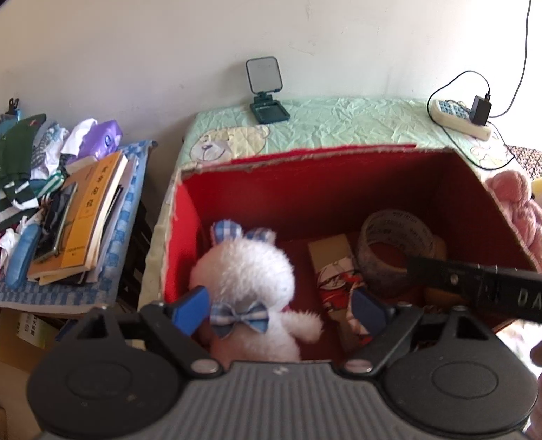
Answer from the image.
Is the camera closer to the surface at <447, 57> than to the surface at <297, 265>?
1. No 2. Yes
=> 1
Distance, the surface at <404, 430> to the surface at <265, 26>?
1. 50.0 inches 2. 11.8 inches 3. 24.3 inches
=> 3
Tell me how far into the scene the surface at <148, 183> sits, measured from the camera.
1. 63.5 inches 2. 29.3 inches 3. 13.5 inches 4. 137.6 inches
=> 2
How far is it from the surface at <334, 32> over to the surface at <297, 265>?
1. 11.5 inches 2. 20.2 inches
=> 2
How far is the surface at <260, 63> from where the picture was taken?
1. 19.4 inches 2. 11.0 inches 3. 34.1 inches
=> 1
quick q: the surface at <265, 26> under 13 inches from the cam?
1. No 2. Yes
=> 1
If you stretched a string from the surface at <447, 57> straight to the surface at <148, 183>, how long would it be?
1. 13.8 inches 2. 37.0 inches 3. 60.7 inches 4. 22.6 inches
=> 2
